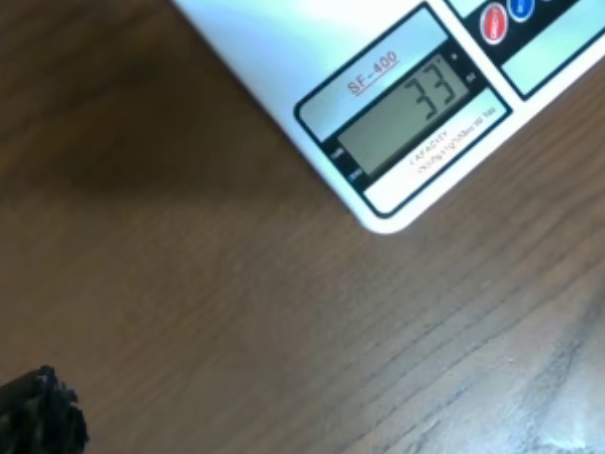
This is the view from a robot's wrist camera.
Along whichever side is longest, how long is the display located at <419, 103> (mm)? 51 millimeters
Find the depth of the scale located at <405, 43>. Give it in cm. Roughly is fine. 25 centimeters
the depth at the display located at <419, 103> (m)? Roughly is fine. 0.25 meters
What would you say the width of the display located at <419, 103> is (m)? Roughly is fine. 0.02 meters
